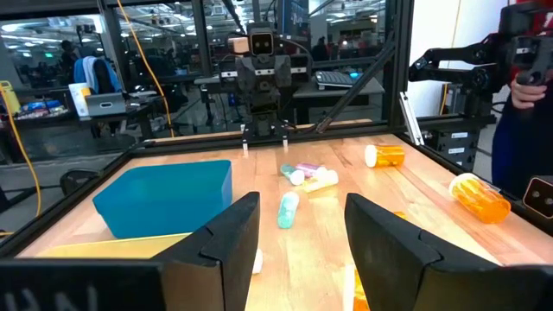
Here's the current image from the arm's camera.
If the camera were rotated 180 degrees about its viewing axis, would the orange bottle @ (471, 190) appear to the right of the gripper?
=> no
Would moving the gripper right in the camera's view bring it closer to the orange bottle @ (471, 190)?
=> yes
